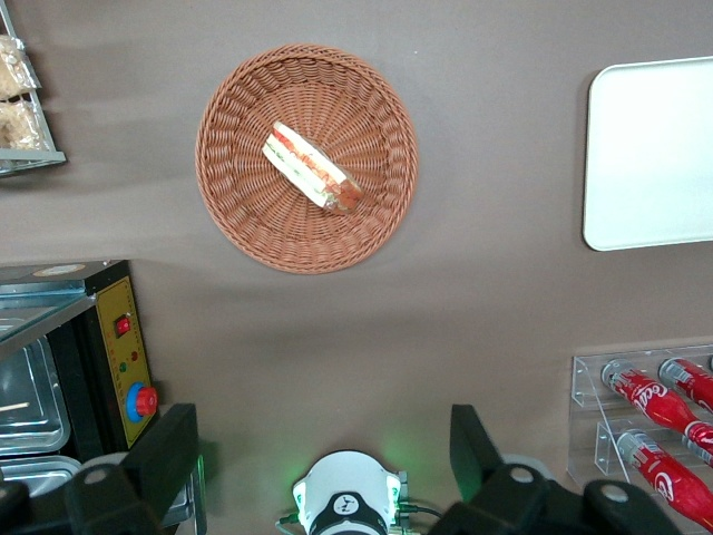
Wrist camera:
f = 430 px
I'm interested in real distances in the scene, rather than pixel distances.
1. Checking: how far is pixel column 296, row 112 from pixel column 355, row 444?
approximately 545 millimeters
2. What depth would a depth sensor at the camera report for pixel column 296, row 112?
approximately 592 millimeters
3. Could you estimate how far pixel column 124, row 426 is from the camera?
approximately 594 millimeters
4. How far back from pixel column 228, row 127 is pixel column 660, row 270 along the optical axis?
approximately 103 millimeters
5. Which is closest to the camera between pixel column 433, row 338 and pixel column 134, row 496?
pixel column 134, row 496
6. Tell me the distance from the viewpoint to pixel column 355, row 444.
approximately 746 millimeters
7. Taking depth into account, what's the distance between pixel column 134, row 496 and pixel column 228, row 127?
approximately 558 millimeters
